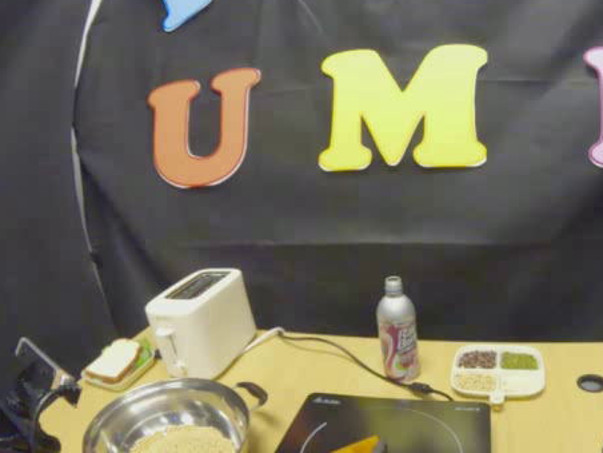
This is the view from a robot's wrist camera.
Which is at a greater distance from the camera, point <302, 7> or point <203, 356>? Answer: Point <302, 7>.
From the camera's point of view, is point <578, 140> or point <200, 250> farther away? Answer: Point <200, 250>.
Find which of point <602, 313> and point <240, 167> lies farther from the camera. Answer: Point <240, 167>.
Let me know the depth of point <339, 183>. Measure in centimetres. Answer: 95.6cm.
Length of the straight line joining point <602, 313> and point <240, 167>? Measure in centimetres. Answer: 91.6cm.
